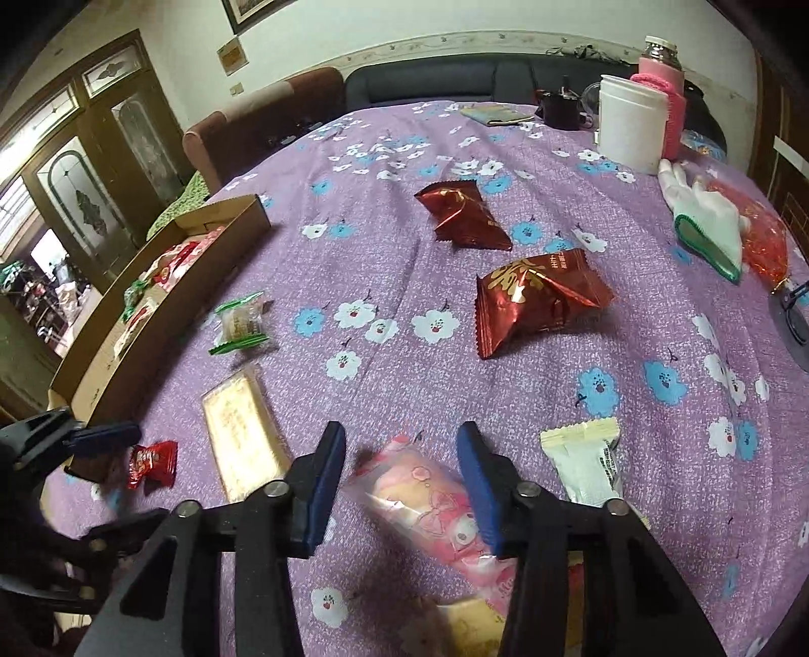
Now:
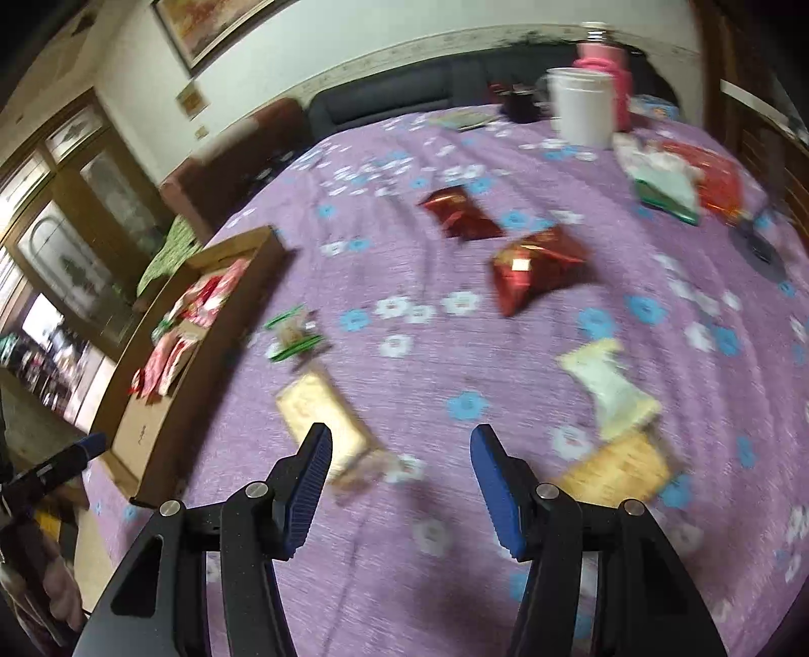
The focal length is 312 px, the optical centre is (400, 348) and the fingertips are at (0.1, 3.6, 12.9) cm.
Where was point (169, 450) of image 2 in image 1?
[107, 422]
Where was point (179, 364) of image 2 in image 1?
[133, 333]
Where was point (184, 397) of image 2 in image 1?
[127, 369]
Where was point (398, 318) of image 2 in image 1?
[357, 330]
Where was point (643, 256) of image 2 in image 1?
[675, 312]
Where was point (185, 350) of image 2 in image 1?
[143, 318]
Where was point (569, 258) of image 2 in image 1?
[582, 298]
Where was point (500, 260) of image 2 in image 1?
[495, 281]
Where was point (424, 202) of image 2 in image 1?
[424, 193]
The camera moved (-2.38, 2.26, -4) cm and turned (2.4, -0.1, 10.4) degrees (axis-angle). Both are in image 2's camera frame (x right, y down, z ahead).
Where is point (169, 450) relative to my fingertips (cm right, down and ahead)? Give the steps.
In image 1: (107, 422)
Lens distortion: too large to triangulate
Estimated depth ≈ 18.7 cm
Right of the camera ≈ -18.3 cm
Down from the camera ≈ 8.1 cm
Offset = (right, down, depth) − fingertips = (-18.3, 8.1, 18.7) − (0.1, 3.6, 12.9) = (-18.4, 4.5, 5.8) cm
Between the fingers? no
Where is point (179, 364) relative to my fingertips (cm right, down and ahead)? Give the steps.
In image 1: (133, 333)
Lens distortion: too large to triangulate
Estimated depth ≈ 26.0 cm
Right of the camera ≈ -22.5 cm
Down from the camera ≈ 1.6 cm
Offset = (right, down, depth) − fingertips = (-22.5, 1.6, 26.0) − (0.1, 3.6, 12.9) = (-22.6, -2.0, 13.1) cm
Between the fingers? no
